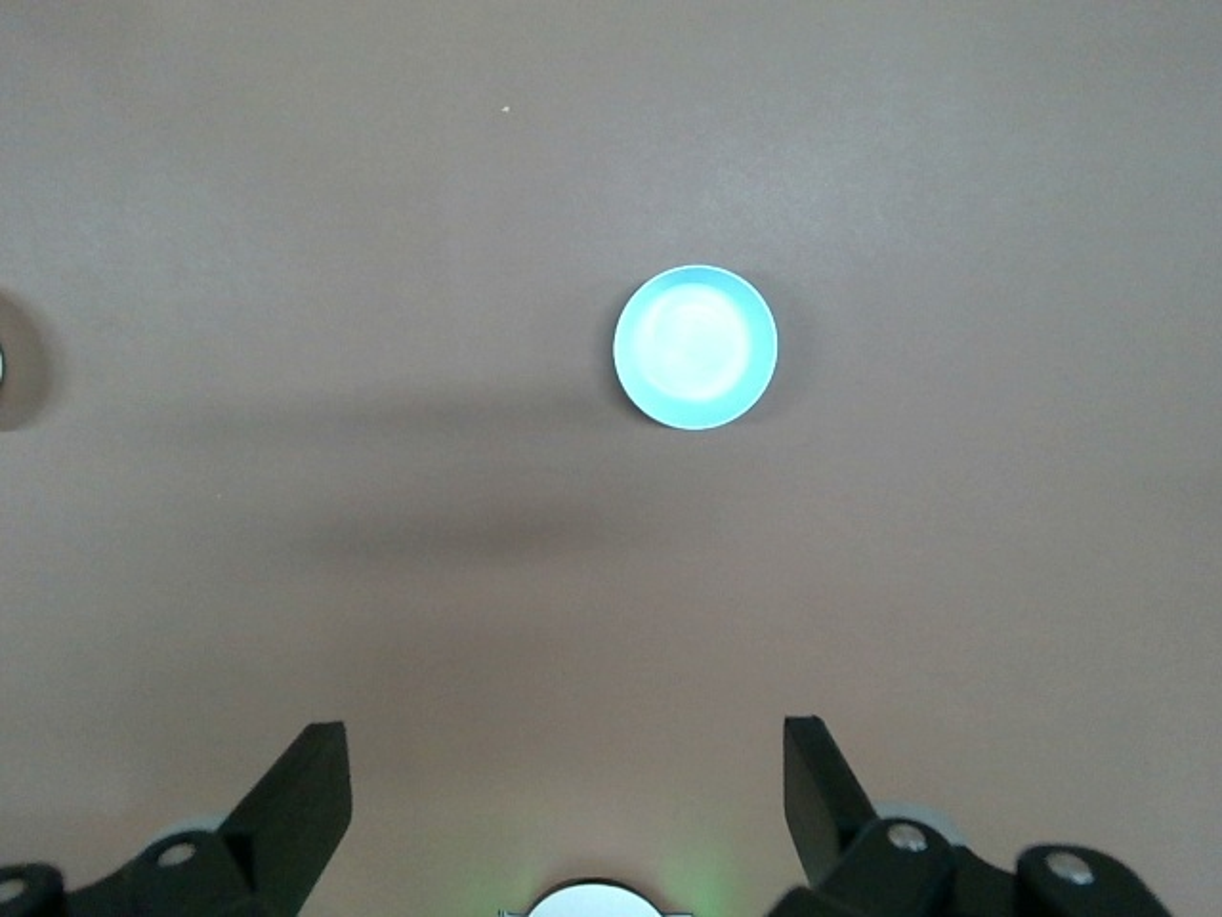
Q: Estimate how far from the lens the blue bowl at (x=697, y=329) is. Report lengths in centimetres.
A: The blue bowl at (x=697, y=329) sits about 57.9 cm away.
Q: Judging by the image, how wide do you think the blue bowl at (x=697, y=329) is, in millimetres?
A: Maybe 124 mm.
